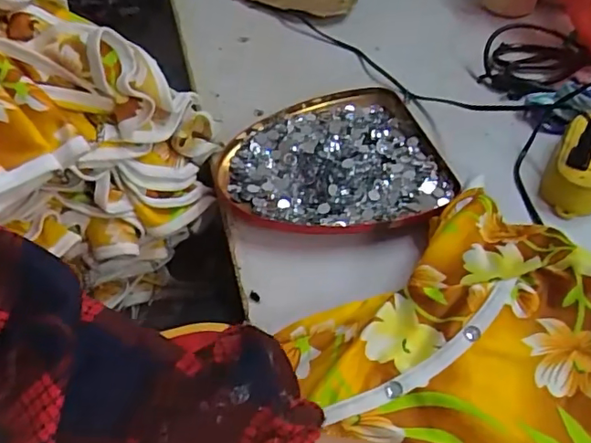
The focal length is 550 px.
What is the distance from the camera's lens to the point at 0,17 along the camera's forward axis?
427 millimetres

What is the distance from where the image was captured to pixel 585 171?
0.487 metres

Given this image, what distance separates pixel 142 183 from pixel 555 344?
1.160 ft

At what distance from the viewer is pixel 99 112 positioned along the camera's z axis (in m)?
0.436

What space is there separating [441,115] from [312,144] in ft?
0.490

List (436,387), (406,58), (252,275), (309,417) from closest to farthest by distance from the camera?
1. (309,417)
2. (436,387)
3. (252,275)
4. (406,58)

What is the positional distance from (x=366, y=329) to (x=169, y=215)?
0.219 meters

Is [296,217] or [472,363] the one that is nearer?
[472,363]

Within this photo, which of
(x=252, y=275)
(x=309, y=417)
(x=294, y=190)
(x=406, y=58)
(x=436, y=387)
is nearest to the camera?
(x=309, y=417)

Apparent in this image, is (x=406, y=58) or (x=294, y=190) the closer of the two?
(x=294, y=190)

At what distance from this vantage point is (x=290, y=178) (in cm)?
52.6

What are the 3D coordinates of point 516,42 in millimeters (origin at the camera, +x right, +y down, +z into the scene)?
(271, -220, 667)

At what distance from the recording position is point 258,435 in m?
0.256

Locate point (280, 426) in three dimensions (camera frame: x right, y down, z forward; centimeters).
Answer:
(-0.7, 9.4, 25.1)

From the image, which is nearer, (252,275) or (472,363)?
(472,363)

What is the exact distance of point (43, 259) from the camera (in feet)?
0.895

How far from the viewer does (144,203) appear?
491mm

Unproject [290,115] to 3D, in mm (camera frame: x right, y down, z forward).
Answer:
(-5, -110, 569)

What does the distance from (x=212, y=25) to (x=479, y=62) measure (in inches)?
14.03

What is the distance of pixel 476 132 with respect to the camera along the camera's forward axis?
571 mm

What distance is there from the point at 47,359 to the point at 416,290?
0.839 ft

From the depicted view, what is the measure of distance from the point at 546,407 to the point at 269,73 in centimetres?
47.8

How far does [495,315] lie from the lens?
392 mm
